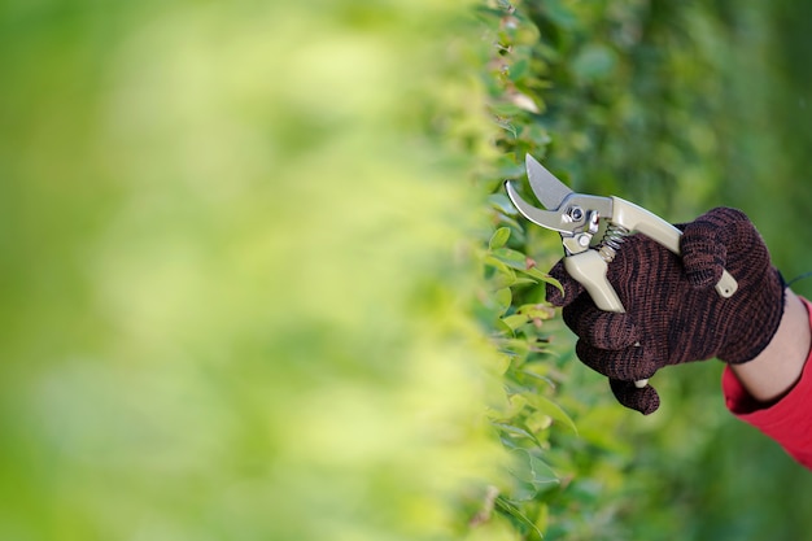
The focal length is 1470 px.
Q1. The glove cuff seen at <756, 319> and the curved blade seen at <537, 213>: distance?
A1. 10.4 inches

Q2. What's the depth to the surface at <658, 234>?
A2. 44.9 inches

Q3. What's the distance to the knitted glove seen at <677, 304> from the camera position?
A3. 46.3 inches

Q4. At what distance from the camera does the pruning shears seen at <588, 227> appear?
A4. 43.0 inches

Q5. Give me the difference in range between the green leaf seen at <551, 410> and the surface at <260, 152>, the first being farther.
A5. 19.9 inches

